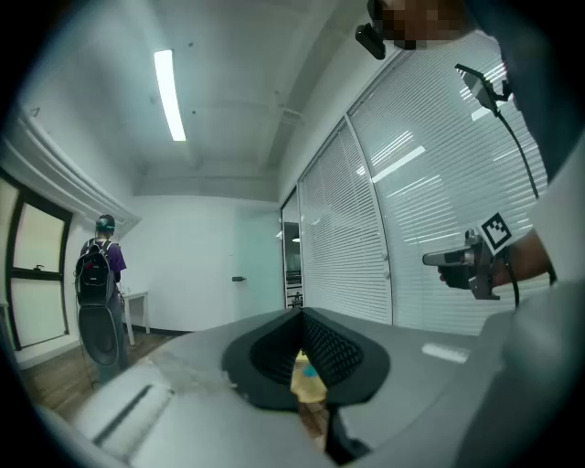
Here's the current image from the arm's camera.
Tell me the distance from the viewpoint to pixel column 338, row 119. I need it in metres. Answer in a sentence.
It's about 0.98 metres away.
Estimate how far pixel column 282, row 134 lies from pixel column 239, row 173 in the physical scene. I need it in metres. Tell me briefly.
Estimated: 1.18 metres.
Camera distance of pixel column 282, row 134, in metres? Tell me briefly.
Depth: 2.17 metres.
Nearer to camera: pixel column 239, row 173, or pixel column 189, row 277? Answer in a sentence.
I'd say pixel column 189, row 277.
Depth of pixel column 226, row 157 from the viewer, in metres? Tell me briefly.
2.53 metres from the camera.
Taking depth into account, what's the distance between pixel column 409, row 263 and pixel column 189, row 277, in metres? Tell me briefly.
Around 2.69 metres, point to point.
